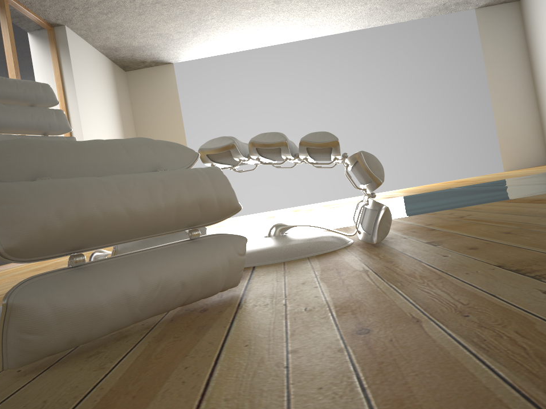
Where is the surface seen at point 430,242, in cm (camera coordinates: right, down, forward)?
(46, 11, 148)

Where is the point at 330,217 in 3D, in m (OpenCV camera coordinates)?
(0.39, 0.09, 3.45)

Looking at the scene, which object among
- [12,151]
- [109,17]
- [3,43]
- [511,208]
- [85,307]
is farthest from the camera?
[109,17]

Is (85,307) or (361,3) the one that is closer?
(85,307)

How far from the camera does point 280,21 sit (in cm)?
654

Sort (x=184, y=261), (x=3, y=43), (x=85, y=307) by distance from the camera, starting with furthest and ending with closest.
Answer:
(x=3, y=43) → (x=184, y=261) → (x=85, y=307)

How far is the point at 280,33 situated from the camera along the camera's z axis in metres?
7.01

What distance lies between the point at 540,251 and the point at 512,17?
756 cm

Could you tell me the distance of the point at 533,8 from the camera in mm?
7079

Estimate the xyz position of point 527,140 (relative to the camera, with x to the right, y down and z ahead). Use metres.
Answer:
(3.73, -0.93, 7.44)

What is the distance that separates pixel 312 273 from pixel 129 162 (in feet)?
1.73

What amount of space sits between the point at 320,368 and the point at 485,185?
4.02 meters

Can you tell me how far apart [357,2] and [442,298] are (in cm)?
617

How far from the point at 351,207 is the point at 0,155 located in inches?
151

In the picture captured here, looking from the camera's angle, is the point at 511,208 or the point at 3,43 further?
the point at 3,43

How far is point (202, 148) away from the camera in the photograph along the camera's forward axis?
5.24 feet

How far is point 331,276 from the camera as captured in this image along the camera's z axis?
1.19m

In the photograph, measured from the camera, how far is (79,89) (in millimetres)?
5582

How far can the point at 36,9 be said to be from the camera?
4966 mm

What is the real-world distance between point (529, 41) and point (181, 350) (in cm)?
806

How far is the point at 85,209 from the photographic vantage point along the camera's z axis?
2.74 feet

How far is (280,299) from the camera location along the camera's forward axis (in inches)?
40.5

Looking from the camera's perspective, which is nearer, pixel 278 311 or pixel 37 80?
pixel 278 311
